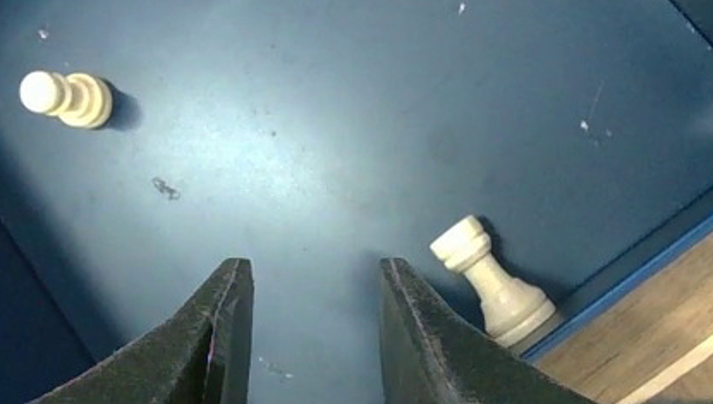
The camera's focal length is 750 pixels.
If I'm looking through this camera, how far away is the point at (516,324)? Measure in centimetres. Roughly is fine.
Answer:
18
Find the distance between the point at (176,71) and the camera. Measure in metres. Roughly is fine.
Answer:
0.21
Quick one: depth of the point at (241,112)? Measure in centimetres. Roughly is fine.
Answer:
21
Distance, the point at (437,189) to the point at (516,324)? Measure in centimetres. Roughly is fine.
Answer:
4
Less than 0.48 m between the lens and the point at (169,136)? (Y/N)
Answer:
Y
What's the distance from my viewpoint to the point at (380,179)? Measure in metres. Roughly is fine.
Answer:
0.20
